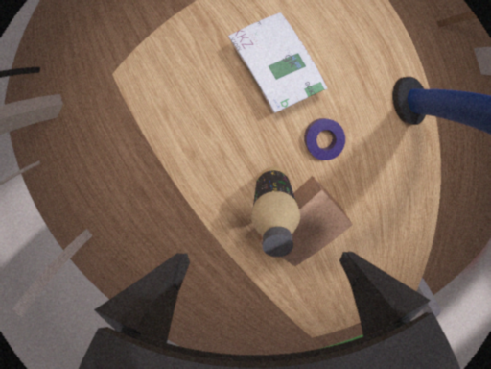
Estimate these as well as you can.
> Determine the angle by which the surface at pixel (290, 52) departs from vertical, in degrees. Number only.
90
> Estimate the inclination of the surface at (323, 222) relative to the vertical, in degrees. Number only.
90
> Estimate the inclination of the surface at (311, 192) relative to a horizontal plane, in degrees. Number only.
89
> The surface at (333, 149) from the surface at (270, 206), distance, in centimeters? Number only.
14
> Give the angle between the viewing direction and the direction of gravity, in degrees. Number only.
24
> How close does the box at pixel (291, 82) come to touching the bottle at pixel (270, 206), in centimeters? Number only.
9
